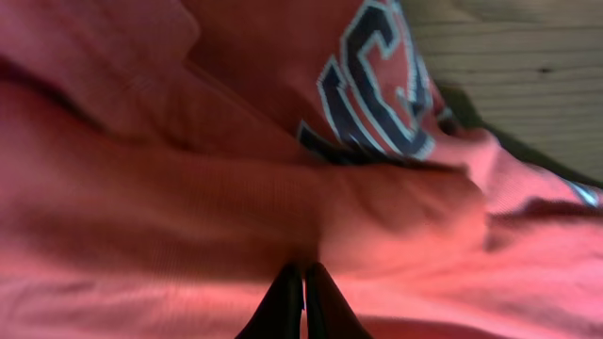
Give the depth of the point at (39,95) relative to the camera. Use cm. 9.0 cm
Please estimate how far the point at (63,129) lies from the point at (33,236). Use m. 0.035 m
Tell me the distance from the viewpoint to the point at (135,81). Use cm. 9.4 cm
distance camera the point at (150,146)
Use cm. 9.8 cm
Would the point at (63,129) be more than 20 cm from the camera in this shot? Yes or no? no
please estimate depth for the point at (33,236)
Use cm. 9.4 cm
